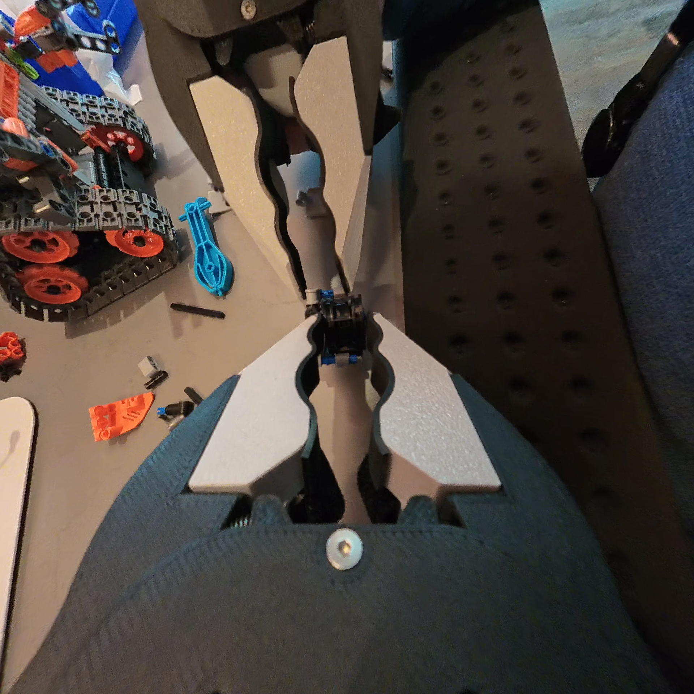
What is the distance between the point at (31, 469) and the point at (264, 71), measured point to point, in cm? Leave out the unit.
29.9
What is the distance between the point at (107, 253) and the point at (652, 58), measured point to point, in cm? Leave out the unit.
35.8
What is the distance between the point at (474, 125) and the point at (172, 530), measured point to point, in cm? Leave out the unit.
23.3
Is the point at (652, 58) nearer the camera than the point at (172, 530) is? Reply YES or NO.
NO.
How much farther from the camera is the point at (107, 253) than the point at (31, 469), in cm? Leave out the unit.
3.4
